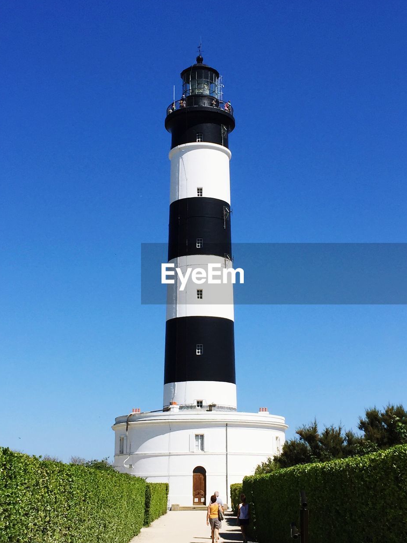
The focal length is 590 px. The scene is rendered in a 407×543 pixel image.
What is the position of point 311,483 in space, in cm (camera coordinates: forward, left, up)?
(1200, -218, -430)

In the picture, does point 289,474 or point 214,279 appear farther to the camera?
point 214,279

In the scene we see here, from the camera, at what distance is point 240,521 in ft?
60.8

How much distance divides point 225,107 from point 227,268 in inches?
418

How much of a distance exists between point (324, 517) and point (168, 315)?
23412 mm

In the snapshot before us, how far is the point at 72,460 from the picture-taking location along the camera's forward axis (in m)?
32.9

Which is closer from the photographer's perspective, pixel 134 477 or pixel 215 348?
pixel 134 477

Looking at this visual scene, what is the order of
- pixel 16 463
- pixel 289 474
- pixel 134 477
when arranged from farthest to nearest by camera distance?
pixel 134 477
pixel 289 474
pixel 16 463

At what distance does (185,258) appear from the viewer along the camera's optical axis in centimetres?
3391

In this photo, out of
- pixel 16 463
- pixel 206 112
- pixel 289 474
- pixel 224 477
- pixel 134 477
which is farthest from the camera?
pixel 206 112

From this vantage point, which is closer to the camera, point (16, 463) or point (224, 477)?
point (16, 463)

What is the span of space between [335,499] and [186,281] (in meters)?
23.6

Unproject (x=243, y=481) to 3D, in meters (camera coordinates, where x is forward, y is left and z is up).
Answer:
(23.66, -1.62, -8.40)

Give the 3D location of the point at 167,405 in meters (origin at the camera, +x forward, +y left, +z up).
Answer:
(32.76, 2.00, -7.41)

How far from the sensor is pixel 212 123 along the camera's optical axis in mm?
36780

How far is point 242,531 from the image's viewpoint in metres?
18.5

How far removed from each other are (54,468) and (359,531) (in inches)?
191

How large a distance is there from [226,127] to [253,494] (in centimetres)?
2427

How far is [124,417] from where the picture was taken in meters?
33.6

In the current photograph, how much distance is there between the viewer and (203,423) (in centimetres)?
3091

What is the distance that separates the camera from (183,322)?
3284 centimetres

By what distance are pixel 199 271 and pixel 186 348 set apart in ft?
14.4

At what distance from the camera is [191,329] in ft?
107
